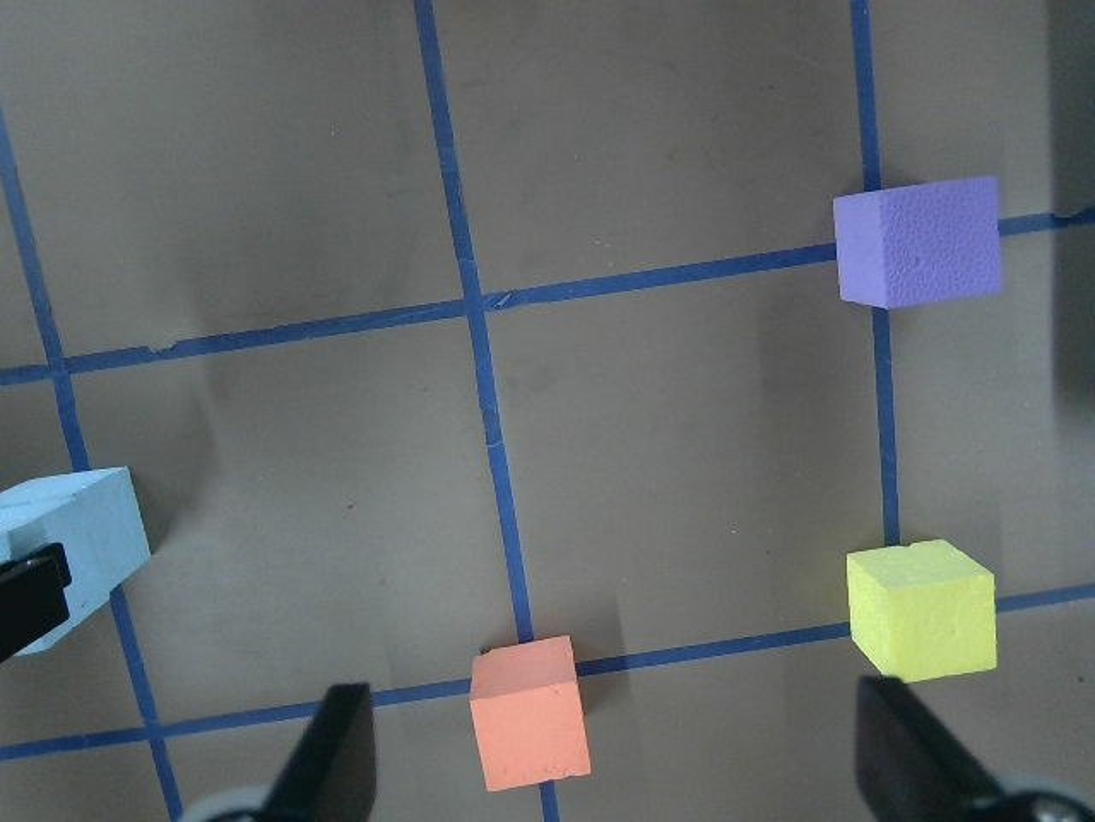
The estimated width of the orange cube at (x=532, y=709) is 6.2cm.
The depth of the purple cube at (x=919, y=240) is 40.0cm.
